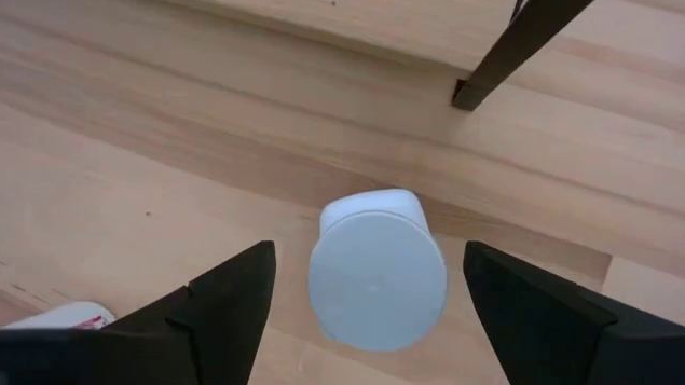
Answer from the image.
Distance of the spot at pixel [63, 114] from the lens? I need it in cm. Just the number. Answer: 20.7
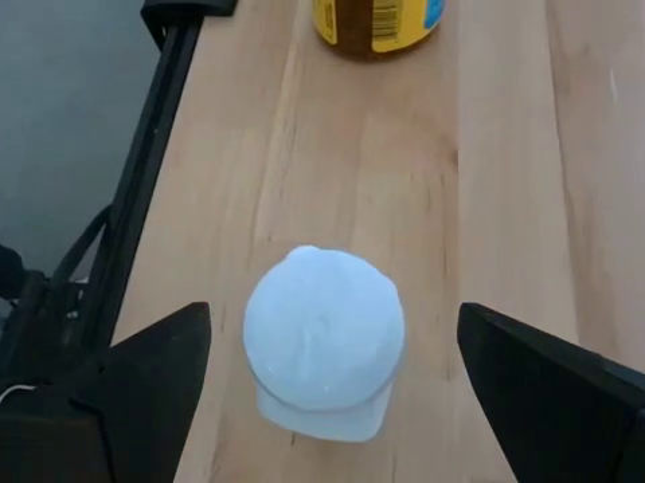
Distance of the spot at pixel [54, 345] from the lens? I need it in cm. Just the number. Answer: 16.9
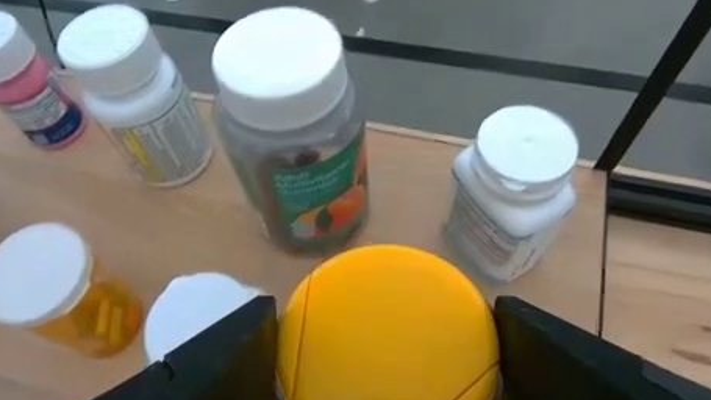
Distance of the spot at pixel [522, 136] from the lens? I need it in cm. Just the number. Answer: 20.4
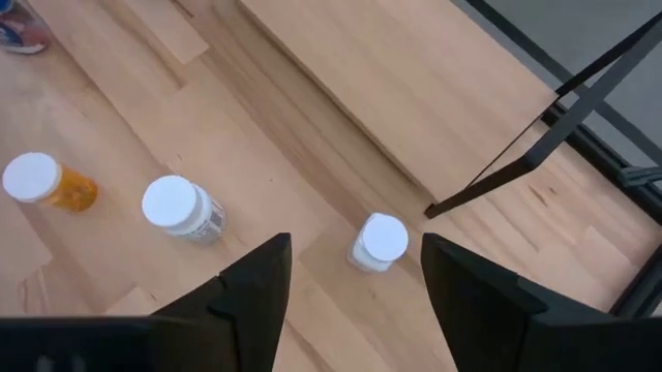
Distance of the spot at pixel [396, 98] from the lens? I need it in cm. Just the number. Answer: 36.6
